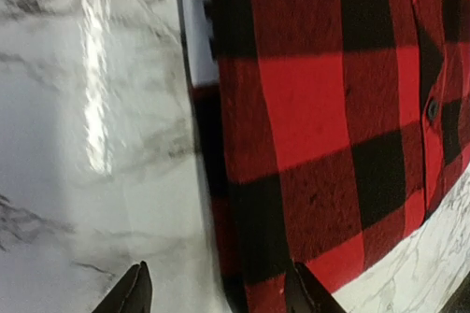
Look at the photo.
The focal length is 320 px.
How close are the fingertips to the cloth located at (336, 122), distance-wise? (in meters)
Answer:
0.074 metres
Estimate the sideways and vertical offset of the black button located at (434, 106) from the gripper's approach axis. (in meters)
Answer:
right 0.128 metres, up 0.027 metres
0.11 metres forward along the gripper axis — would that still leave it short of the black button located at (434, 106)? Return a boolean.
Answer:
false
